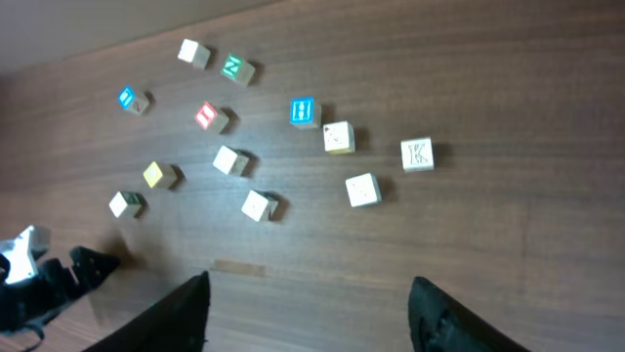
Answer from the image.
Query: Estimate the distance that separates the small wooden cube at (339, 140) and the yellow cube at (161, 177). Give it in inches. No need to be exact. Tell me briefly.
Result: Around 11 inches.
